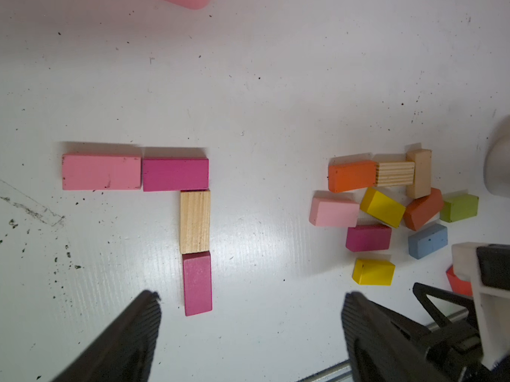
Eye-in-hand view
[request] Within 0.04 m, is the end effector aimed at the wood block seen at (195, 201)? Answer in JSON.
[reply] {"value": false}
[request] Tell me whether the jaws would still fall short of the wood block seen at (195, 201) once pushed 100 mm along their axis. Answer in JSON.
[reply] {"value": true}
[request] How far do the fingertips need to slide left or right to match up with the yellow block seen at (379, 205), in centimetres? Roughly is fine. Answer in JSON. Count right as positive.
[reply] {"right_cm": 16}
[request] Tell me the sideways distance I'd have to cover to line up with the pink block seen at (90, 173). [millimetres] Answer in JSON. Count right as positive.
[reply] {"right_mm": -138}
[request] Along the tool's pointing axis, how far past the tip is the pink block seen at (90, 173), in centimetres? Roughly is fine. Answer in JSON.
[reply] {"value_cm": 12}
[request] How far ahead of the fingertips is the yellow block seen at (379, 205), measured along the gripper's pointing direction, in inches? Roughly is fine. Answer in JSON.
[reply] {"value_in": 8}
